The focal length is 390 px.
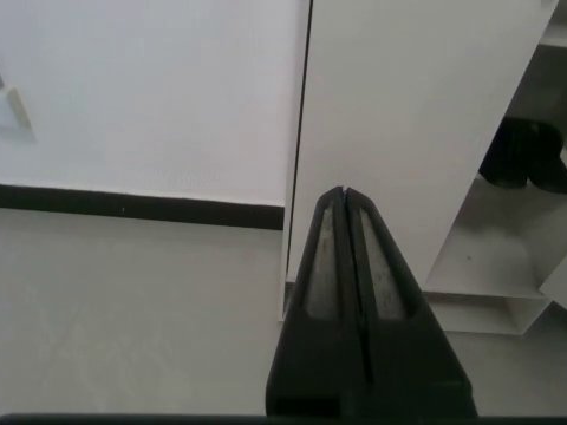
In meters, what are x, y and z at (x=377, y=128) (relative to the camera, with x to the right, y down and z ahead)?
(0.105, -0.095, 0.429)

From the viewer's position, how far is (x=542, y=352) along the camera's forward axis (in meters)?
0.70

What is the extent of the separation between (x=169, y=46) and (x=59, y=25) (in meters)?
0.17

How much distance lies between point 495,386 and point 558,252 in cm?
26.1

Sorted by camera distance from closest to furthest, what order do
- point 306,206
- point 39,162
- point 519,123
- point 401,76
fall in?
point 401,76
point 306,206
point 519,123
point 39,162

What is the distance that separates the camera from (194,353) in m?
0.67

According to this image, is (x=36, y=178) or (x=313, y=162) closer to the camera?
(x=313, y=162)

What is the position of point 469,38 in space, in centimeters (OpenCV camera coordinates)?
(18.0, -16.9, 36.3)

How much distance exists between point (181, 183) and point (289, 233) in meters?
0.38

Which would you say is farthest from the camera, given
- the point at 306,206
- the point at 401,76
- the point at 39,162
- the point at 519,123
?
the point at 39,162

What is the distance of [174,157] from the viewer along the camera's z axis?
794 mm

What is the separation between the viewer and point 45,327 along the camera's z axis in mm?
705

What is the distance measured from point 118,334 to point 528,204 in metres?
0.80

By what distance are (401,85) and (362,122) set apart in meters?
0.06

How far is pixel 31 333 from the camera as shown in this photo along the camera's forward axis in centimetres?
69.8

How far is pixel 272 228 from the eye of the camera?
0.88m

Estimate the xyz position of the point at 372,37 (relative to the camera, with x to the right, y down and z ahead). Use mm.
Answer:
(85, -167, 365)

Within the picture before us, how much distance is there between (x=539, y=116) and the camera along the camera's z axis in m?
0.68

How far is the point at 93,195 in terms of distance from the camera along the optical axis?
85.9cm

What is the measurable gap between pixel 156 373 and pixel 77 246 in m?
0.35

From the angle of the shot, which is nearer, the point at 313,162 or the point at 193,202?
the point at 313,162

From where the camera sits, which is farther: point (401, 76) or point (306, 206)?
point (306, 206)

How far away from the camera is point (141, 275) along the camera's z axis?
78.6cm
